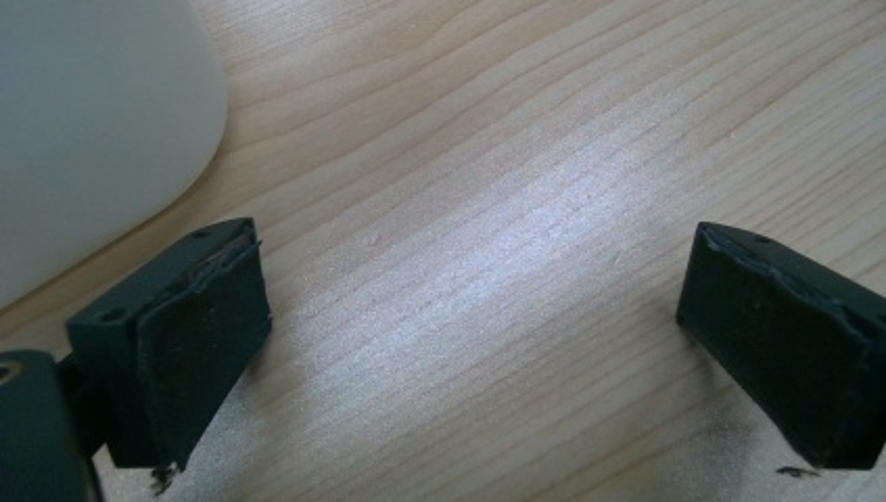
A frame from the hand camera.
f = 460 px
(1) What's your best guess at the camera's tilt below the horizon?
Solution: approx. 69 degrees
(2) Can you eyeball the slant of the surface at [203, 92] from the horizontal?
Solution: approx. 86 degrees
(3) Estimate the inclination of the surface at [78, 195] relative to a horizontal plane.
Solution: approx. 90 degrees
